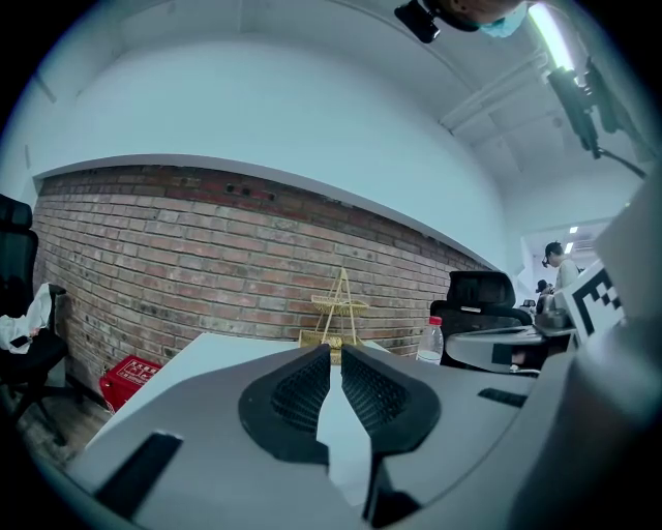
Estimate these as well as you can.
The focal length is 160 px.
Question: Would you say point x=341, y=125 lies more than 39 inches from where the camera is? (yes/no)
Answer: No

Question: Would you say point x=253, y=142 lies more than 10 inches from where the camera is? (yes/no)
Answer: Yes

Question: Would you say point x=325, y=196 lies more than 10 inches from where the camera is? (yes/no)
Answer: Yes

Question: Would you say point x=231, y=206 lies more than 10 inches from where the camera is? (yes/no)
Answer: Yes

